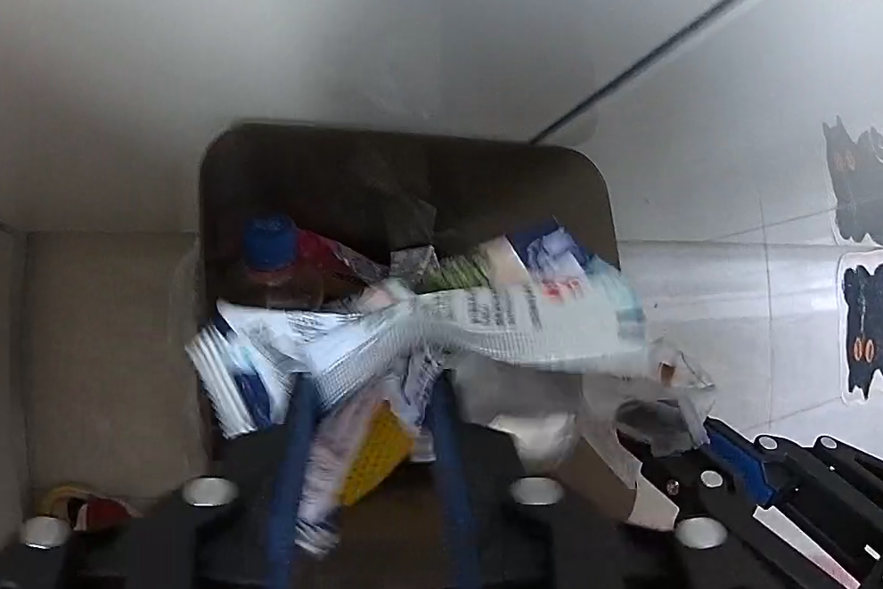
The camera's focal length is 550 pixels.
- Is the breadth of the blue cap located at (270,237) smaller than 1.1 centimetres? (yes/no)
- no
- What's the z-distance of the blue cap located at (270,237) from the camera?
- 27.3 centimetres
